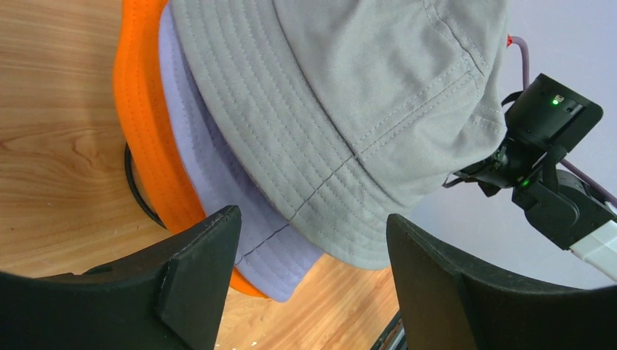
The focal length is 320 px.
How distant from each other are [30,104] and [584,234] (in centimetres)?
50.7

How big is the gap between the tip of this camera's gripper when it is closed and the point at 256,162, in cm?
3.8

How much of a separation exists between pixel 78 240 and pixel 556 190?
433mm

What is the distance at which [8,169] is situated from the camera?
8.46 inches

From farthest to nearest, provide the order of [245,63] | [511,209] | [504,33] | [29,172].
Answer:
1. [511,209]
2. [29,172]
3. [504,33]
4. [245,63]

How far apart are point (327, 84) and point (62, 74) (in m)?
0.235

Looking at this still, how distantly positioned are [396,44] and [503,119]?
0.267 ft

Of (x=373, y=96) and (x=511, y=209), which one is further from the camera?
(x=511, y=209)

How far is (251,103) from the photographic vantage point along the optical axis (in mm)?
153

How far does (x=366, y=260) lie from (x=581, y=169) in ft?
2.100

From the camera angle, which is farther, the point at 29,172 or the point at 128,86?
the point at 29,172

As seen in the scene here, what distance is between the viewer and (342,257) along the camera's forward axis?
18.1 centimetres

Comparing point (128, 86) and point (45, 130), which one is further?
point (45, 130)

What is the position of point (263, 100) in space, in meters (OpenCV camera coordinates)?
(-0.025, -0.038, 0.154)

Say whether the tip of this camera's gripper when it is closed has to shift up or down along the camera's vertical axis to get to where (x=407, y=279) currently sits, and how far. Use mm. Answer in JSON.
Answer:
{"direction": "down", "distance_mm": 18}

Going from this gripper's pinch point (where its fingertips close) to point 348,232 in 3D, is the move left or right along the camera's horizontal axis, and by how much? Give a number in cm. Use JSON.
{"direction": "right", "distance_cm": 2.0}

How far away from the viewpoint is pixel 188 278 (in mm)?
89

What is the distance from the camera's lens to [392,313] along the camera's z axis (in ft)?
1.934

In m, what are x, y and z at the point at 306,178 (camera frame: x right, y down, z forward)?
(-0.004, 0.000, 0.159)

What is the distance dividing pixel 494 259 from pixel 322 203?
0.718m

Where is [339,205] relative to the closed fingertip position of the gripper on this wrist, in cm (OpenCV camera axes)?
(1.4, -0.4, 1.8)

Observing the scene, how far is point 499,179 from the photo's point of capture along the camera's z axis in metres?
0.348

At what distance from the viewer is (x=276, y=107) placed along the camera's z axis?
0.155 m

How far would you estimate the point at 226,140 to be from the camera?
151 millimetres

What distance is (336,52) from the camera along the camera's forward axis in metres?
0.152

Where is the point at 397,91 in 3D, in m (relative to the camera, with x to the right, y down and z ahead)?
(0.042, -0.044, 0.158)

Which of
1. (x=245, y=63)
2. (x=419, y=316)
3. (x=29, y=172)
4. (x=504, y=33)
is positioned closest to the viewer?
(x=419, y=316)
